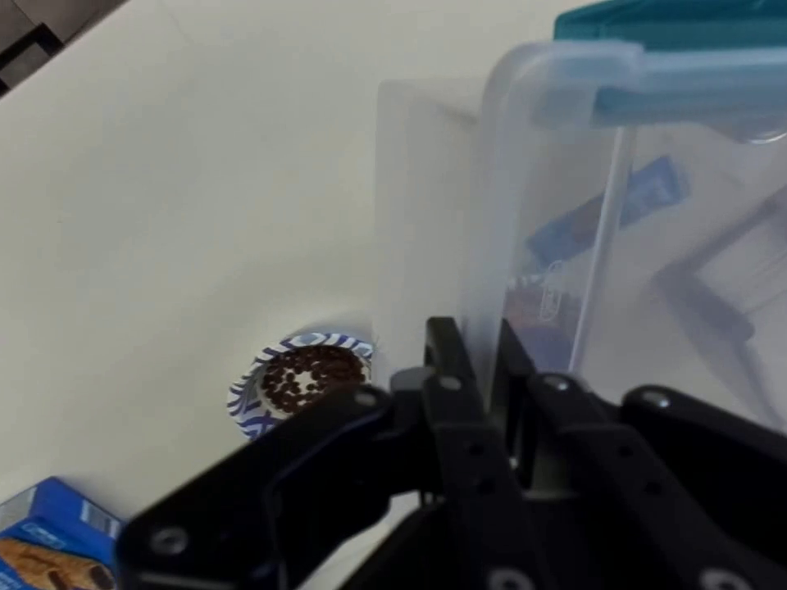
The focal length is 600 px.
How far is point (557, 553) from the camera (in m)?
0.084
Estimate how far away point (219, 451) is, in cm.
58.5
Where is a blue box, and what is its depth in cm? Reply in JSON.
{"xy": [31, 545], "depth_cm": 55.7}
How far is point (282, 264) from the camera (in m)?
0.482
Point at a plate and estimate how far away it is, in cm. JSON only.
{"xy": [244, 403], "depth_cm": 52.6}
